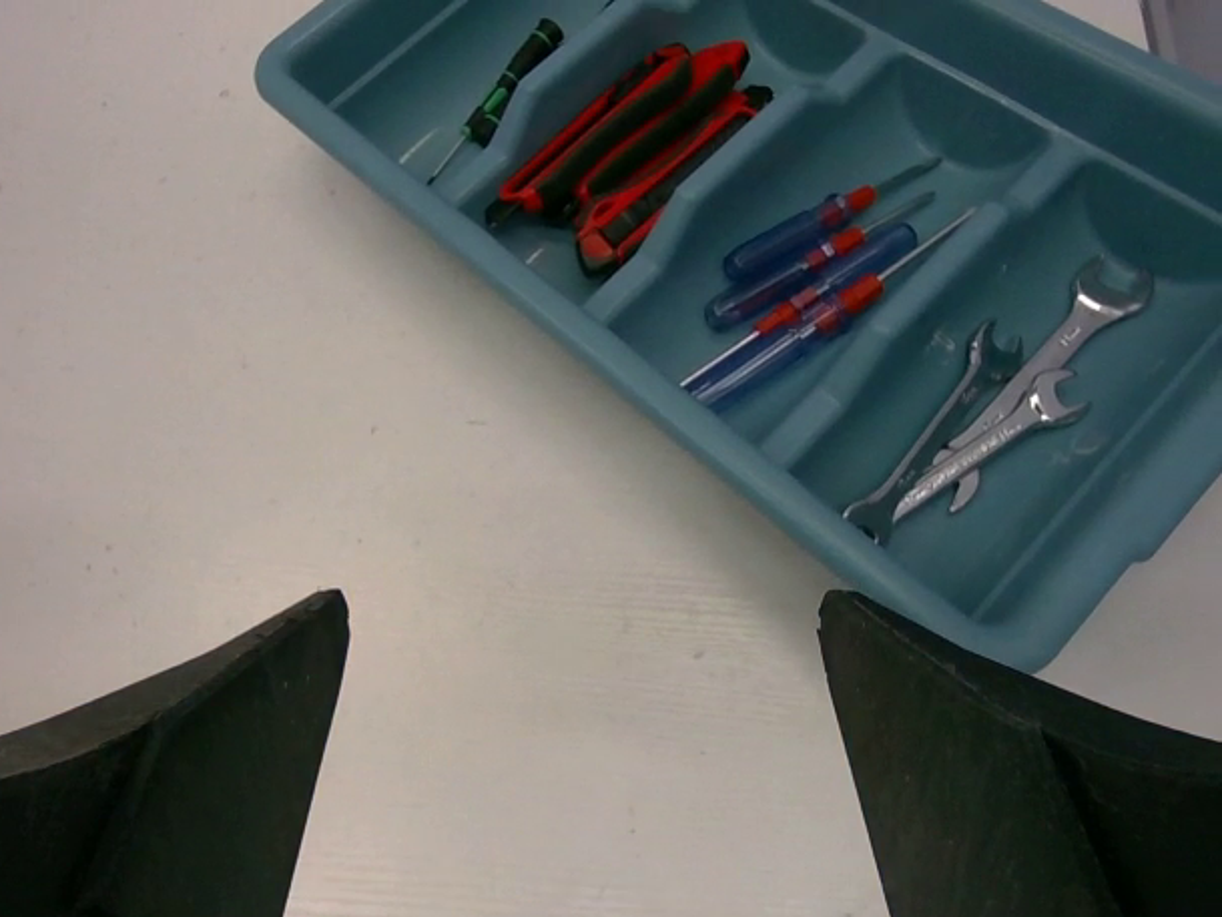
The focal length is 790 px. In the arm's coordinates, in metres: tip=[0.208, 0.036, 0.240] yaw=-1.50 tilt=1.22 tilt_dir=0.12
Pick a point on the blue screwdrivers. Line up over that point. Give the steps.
Blue screwdrivers: pixel (821, 261)
Going straight down, the gripper lands at: (657, 726)
Offset right in the picture ≈ 0.102 m
Offset up in the picture ≈ 0.243 m
Picture right, in the arm's axes = (cos(yaw), sin(yaw)) = (cos(-1.50), sin(-1.50)) = (0.071, -0.997)
Picture up, in the arm's axes = (-sin(yaw), cos(yaw)) = (0.997, 0.071)
Move = offset right × picture right + offset up × picture up = 0.102 × (0.071, -0.997) + 0.243 × (0.997, 0.071) = (0.250, -0.084) m
Target = tip + move = (0.208, 0.036) + (0.250, -0.084) = (0.458, -0.048) m
Length of the move = √(0.250² + (-0.084)²) = 0.264 m
Already lined up (within 0.02 m)? 0.264 ≥ 0.02, so no
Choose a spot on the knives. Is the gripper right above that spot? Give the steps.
Knives: pixel (631, 151)
Going straight down, the gripper lands at: (657, 726)
Offset right in the picture ≈ 0.000 m
Offset up in the picture ≈ 0.317 m
Picture right, in the arm's axes = (cos(yaw), sin(yaw)) = (cos(-1.50), sin(-1.50)) = (0.071, -0.997)
Picture up, in the arm's axes = (-sin(yaw), cos(yaw)) = (0.997, 0.071)
Move = offset right × picture right + offset up × picture up = 0.000 × (0.071, -0.997) + 0.317 × (0.997, 0.071) = (0.316, 0.023) m
Target = tip + move = (0.208, 0.036) + (0.316, 0.023) = (0.524, 0.059) m
Length of the move = √(0.316² + 0.023²) = 0.317 m
Lined up (within 0.02 m)? 0.317 ≥ 0.02, so no
